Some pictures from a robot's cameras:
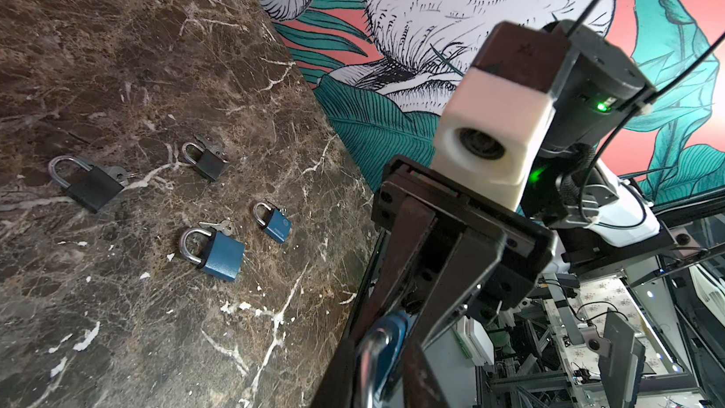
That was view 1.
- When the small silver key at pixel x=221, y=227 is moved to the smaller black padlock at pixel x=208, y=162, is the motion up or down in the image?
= up
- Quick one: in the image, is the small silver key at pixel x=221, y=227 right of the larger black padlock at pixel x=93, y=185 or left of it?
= right
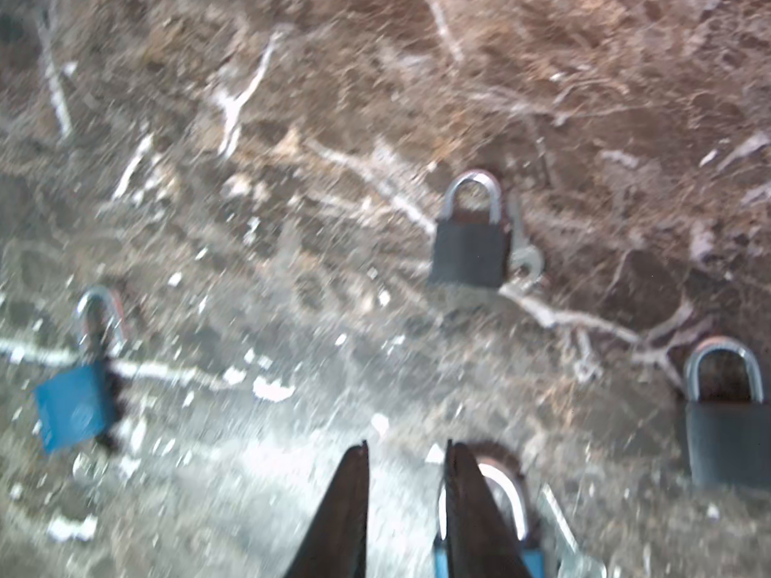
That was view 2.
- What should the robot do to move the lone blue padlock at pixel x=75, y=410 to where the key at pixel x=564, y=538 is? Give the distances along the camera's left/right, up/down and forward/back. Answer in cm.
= right 23.8, down 3.4, back 4.1
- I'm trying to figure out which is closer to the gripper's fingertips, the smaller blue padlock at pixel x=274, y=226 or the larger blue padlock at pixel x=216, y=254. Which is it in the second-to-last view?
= larger blue padlock
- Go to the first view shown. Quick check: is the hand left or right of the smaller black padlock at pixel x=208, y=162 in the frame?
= right
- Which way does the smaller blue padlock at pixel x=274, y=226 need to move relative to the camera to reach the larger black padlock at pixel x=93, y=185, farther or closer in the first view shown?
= closer
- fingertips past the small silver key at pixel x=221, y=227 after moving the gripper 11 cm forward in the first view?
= No.
